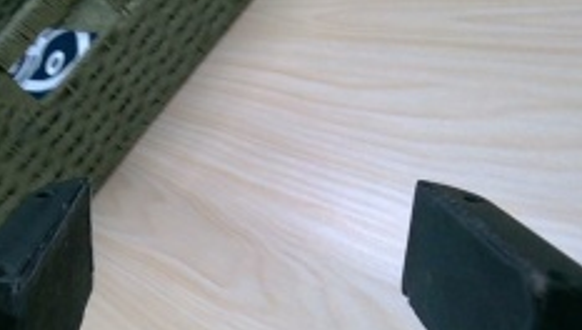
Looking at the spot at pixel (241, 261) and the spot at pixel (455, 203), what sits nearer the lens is the spot at pixel (455, 203).
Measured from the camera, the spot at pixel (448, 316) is 3.7 in away.
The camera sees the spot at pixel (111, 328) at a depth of 11.4 in.
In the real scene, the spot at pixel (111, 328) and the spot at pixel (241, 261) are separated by 3.4 in, point to point.
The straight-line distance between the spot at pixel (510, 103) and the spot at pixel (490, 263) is 8.2 in.
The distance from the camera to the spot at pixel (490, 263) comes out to 3.2 in.
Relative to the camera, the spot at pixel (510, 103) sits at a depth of 10.8 in.
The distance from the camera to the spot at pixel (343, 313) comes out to 9.5 in.
